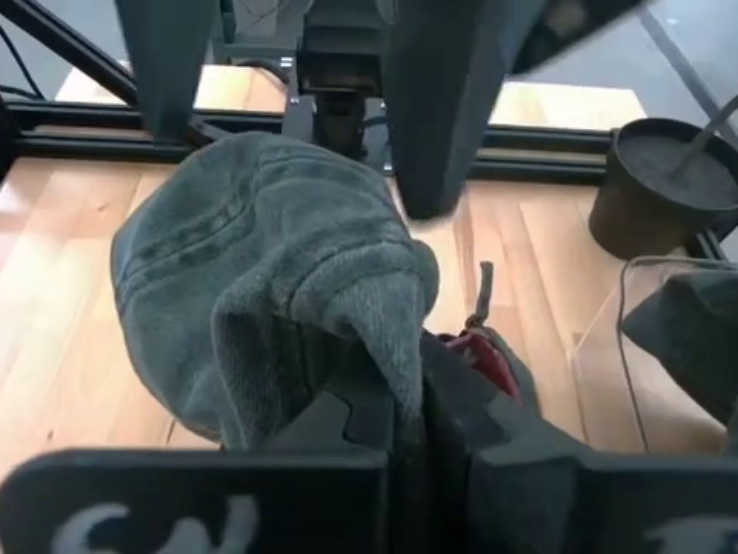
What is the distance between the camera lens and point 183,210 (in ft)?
0.420

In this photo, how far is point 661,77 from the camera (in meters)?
2.291

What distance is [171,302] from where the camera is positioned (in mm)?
126

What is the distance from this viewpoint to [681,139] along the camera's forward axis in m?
0.470

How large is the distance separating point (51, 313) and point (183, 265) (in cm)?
37.9

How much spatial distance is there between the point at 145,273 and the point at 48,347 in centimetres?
35.4

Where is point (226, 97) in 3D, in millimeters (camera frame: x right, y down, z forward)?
(-181, -226, 622)

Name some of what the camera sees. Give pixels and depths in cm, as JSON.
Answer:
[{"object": "black pot", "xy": [668, 183], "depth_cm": 45.0}]

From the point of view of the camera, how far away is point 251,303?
0.335 ft

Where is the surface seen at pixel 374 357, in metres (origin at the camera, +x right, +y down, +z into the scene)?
(0.001, 0.014, 0.084)

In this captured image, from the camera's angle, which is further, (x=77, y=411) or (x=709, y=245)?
(x=709, y=245)

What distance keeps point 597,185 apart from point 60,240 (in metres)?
0.574

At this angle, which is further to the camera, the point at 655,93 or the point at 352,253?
the point at 655,93

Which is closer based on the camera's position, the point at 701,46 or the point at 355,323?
the point at 355,323

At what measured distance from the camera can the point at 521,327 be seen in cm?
45.9

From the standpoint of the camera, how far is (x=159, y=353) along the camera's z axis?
0.126m

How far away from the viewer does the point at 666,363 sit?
1.153 feet
